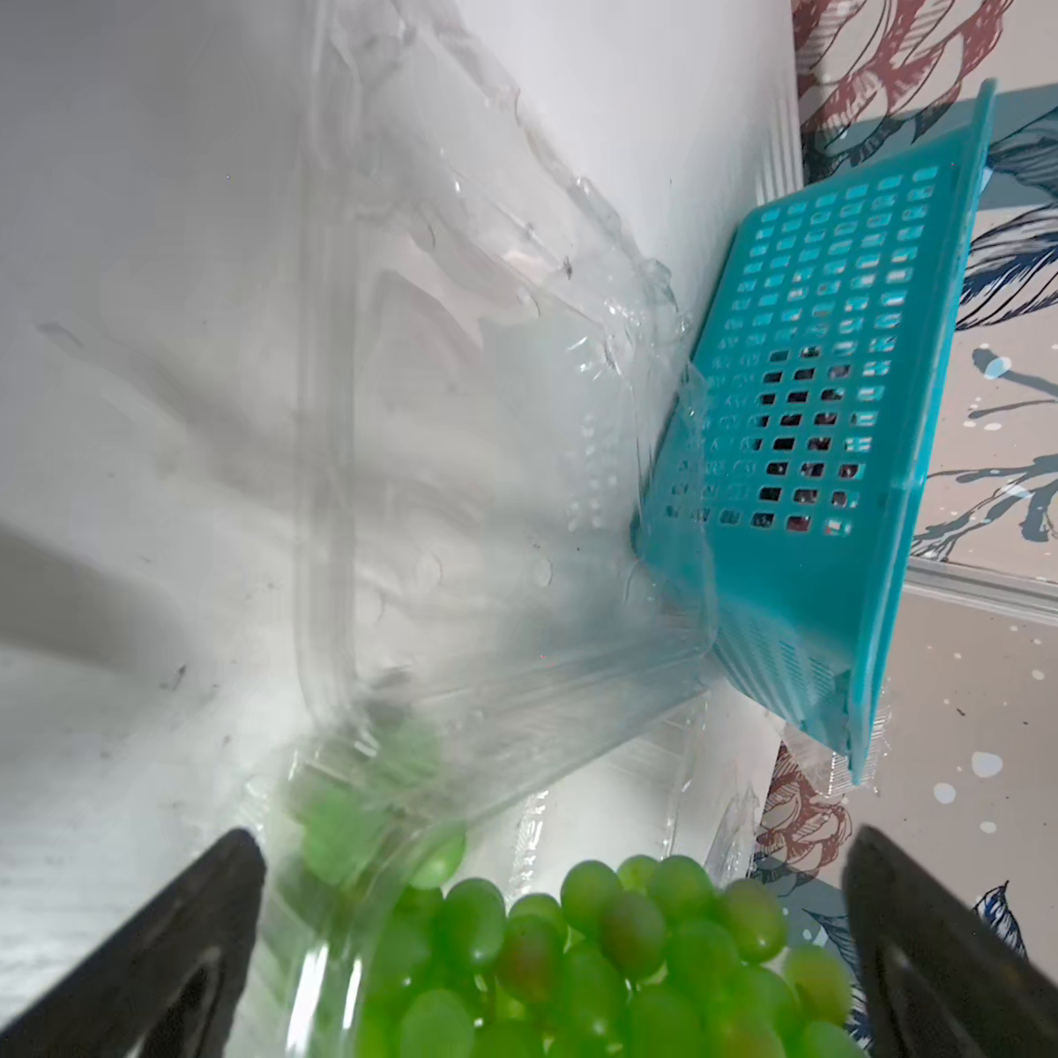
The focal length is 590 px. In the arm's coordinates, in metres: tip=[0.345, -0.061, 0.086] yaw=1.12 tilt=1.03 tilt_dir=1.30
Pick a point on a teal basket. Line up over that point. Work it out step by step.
Teal basket: at (825, 339)
Spot straight below the gripper: (274, 708)
Gap right in the image ≈ 0.219 m
Gap up in the image ≈ 0.067 m
Image right, in the arm's axes = (cos(yaw), sin(yaw)) = (cos(1.12), sin(1.12)) = (0.436, 0.900)
Image up, in the arm's axes = (-sin(yaw), cos(yaw)) = (-0.900, 0.436)
Move = gap right × image right + gap up × image up = 0.219 × (0.436, 0.900) + 0.067 × (-0.900, 0.436) = (0.035, 0.226) m
Goal = tip + move = (0.345, -0.061) + (0.035, 0.226) = (0.380, 0.165) m
Length of the move = √(0.035² + 0.226²) = 0.229 m
Lined up to begin with (within 0.02 m)? 0.229 ≥ 0.02, so no
